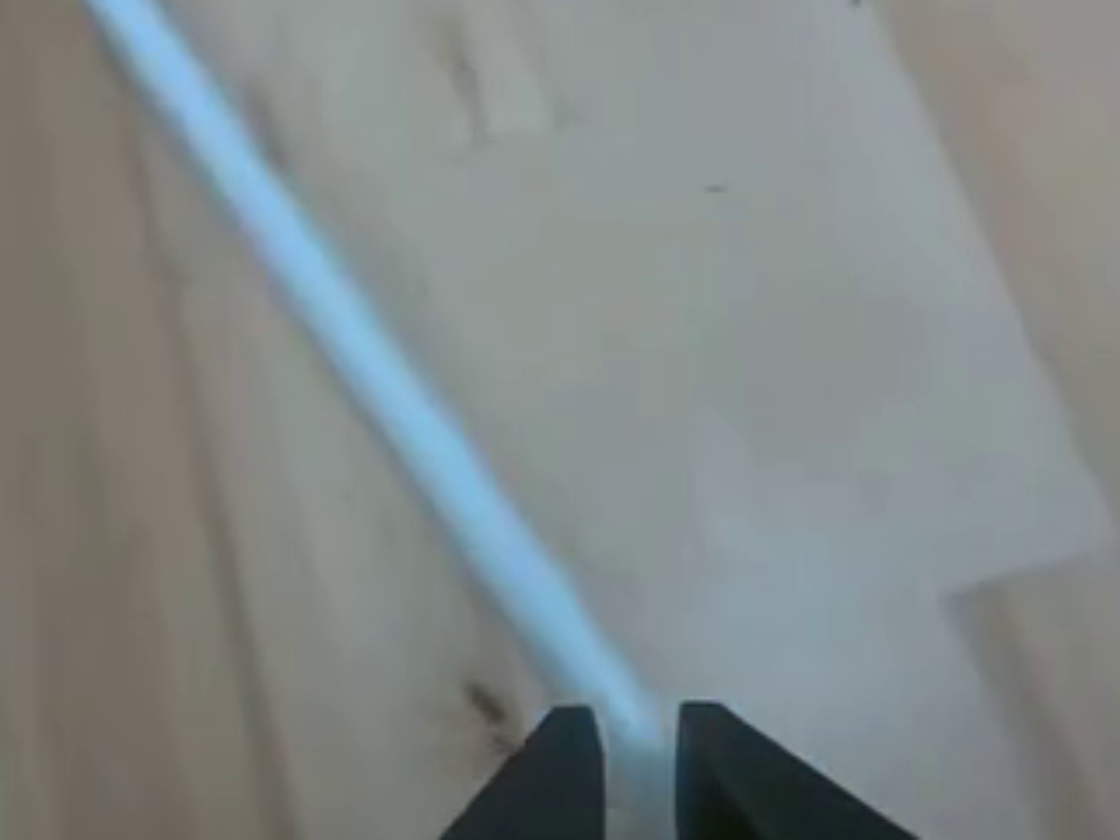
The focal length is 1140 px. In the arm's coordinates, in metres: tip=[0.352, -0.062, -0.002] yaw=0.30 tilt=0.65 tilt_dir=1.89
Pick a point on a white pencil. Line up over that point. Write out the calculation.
White pencil: pixel (351, 313)
Spot straight below the gripper: (631, 753)
Offset right in the picture ≈ -0.031 m
Offset up in the picture ≈ 0.051 m
Picture right, in the arm's axes = (cos(yaw), sin(yaw)) = (cos(0.30), sin(0.30)) = (0.955, 0.296)
Picture up, in the arm's axes = (-sin(yaw), cos(yaw)) = (-0.296, 0.955)
Move = offset right × picture right + offset up × picture up = -0.031 × (0.955, 0.296) + 0.051 × (-0.296, 0.955) = (-0.045, 0.040) m
Goal = tip + move = (0.352, -0.062) + (-0.045, 0.040) = (0.307, -0.022) m
Length of the move = √((-0.045)² + 0.040²) = 0.060 m
Lined up before moving (within 0.02 m)? 0.060 ≥ 0.02, so no
